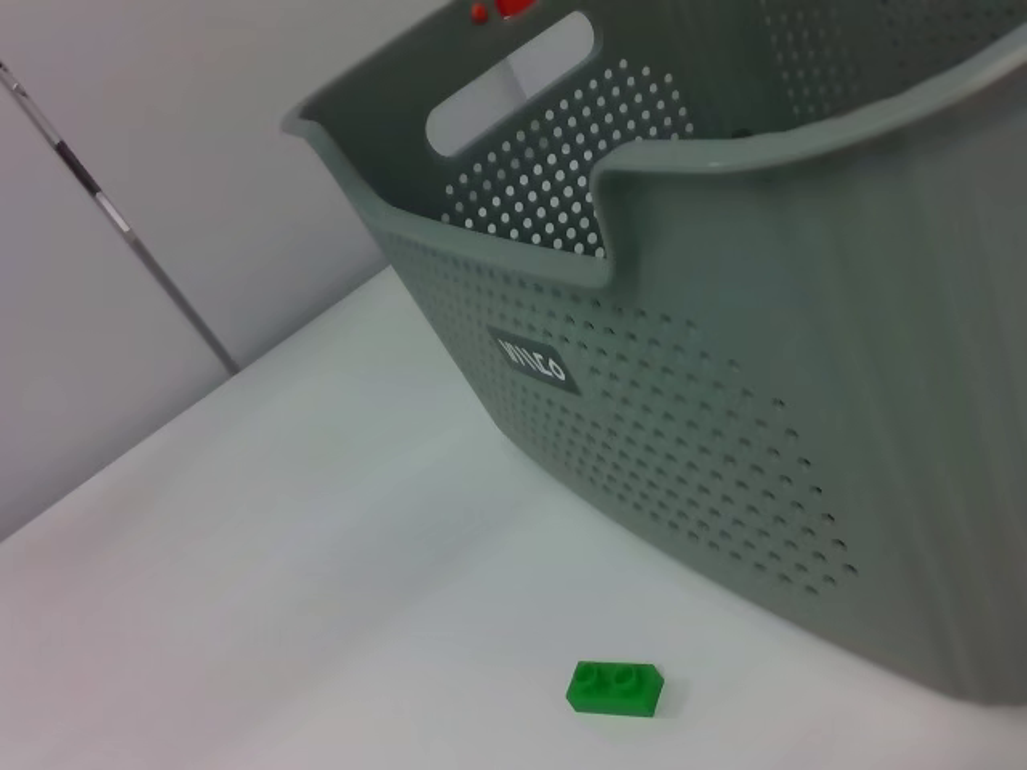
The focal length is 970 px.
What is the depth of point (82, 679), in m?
0.528
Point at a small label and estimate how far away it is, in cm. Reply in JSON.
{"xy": [536, 360], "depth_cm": 34.7}
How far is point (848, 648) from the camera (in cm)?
30.9
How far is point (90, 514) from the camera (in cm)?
69.2
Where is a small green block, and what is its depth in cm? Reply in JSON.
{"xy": [604, 688], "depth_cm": 34.3}
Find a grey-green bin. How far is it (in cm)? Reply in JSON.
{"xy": [779, 313], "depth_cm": 21.2}
